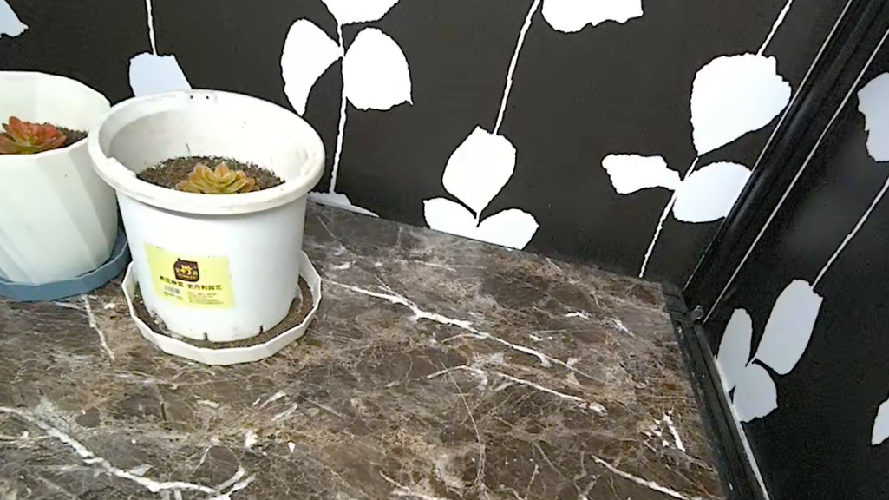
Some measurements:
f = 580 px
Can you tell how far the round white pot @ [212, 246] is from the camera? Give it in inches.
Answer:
The round white pot @ [212, 246] sits about 16.7 in away.
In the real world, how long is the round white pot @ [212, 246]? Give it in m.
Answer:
Roughly 0.197 m.
